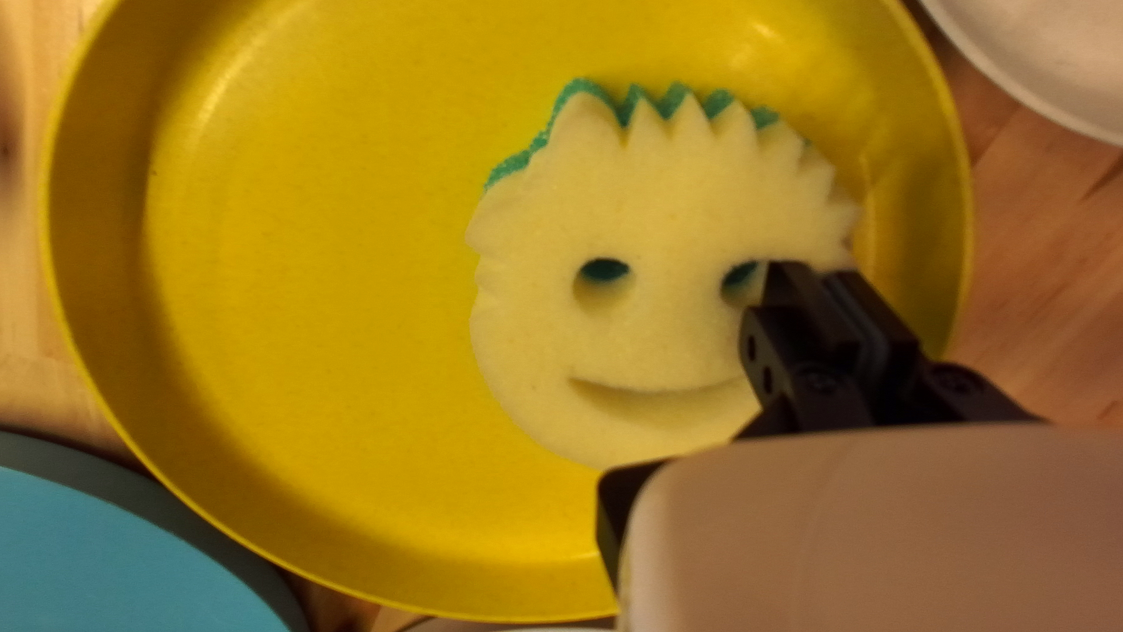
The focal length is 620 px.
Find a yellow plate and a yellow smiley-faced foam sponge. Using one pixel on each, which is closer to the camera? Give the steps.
Yellow plate: pixel (286, 130), depth ≈ 16.6 cm
Yellow smiley-faced foam sponge: pixel (664, 192), depth ≈ 14.0 cm
Depths: 14.0 < 16.6
Closer: yellow smiley-faced foam sponge
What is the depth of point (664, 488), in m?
0.075
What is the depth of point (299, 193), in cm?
17.5
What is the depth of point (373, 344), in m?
0.202
